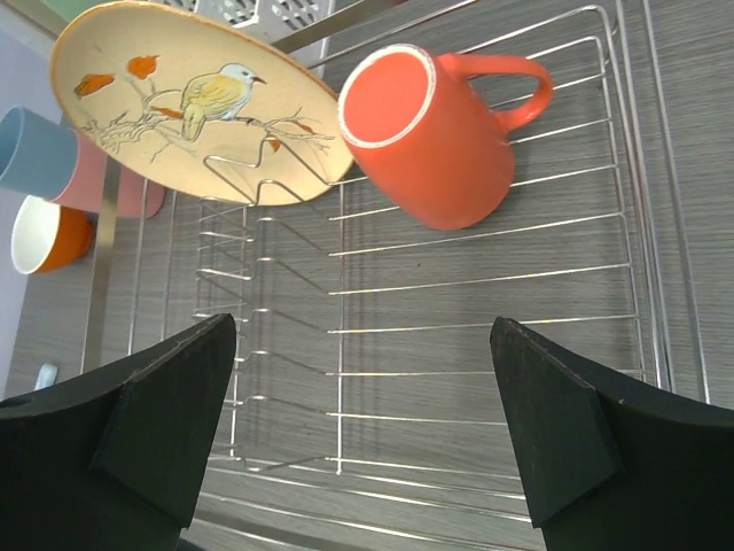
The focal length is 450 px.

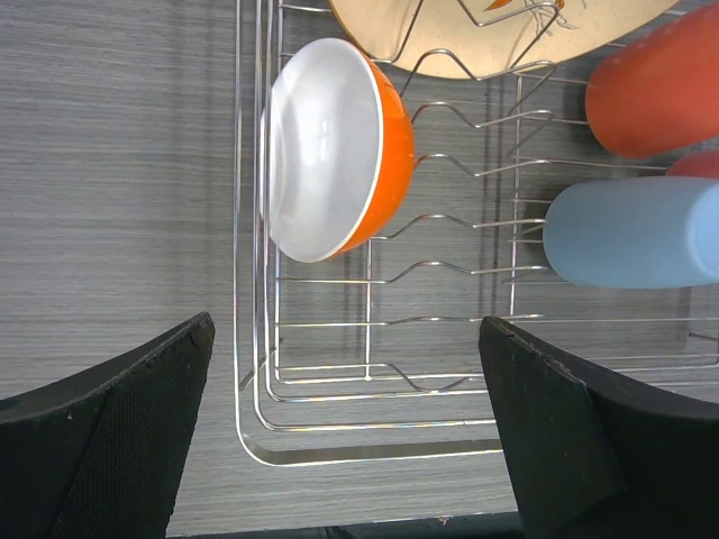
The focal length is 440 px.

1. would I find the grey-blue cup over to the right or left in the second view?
right
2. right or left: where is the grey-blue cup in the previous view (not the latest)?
left
